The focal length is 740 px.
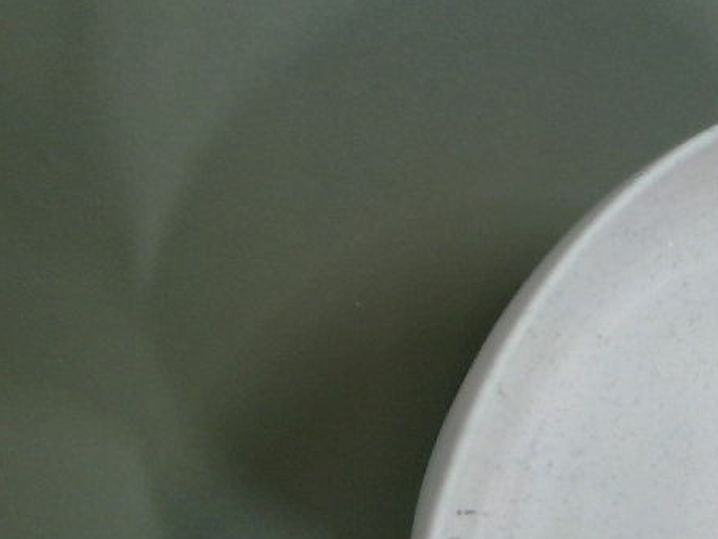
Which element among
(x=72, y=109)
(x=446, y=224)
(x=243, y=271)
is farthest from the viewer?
(x=446, y=224)

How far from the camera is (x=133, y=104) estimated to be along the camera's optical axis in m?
0.170

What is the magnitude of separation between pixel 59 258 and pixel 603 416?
143 mm

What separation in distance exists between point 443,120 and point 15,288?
0.116 m

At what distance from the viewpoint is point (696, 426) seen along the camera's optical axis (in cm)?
21.1

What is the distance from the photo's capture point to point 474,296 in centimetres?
21.6

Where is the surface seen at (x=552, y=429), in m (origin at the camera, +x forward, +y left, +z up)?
(0.195, -0.050, -0.042)

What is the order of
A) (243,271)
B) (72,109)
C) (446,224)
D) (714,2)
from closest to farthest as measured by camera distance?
(72,109) < (243,271) < (446,224) < (714,2)

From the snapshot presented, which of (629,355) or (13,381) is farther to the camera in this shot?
(629,355)

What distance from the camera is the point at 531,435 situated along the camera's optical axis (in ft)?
0.631

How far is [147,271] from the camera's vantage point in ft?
0.586

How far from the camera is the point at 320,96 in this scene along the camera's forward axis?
7.39 inches

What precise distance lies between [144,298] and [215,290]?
0.056ft

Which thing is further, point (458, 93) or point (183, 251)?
point (458, 93)

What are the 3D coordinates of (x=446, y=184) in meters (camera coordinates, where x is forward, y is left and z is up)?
(0.206, -0.024, 0.024)

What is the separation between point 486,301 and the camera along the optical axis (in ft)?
0.715

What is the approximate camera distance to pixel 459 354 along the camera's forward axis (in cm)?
21.7

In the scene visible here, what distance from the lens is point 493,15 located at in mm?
203

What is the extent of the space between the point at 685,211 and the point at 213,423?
0.436 feet

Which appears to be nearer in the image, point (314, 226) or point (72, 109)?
point (72, 109)

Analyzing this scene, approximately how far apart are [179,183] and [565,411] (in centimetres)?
11.4

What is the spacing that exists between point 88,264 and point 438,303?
95 mm

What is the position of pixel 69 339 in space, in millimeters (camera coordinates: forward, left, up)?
(174, 68, -16)
